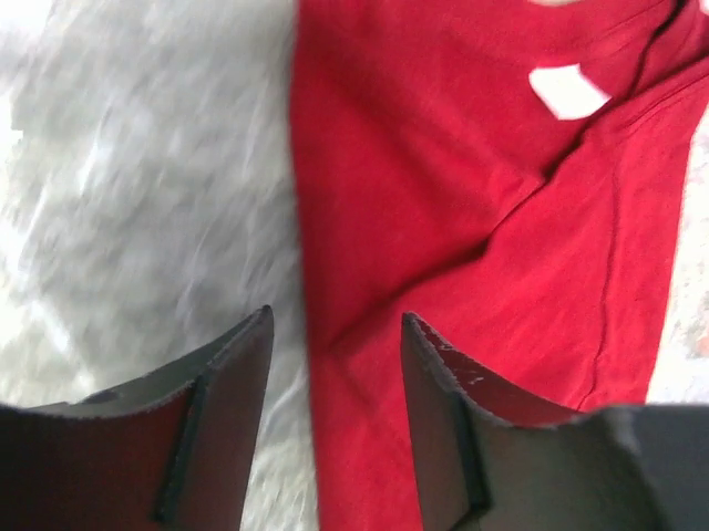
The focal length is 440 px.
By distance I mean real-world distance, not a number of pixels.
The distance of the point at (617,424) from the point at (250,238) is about 12 centimeters.
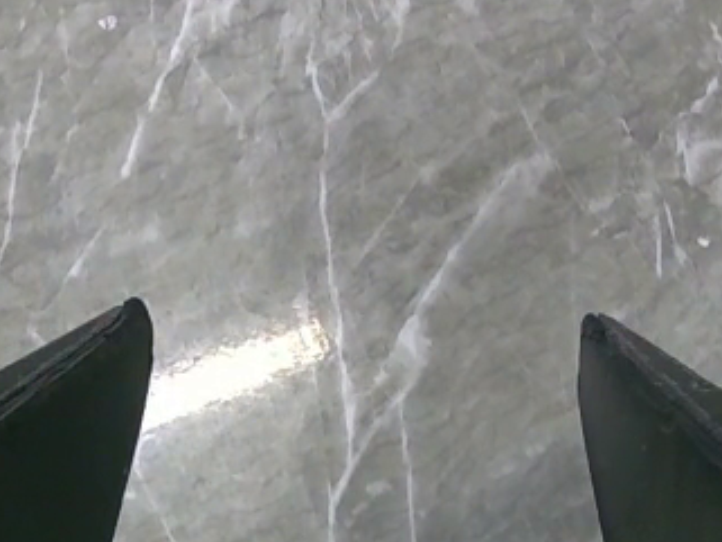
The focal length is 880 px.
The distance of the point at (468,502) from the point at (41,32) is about 25 centimeters.
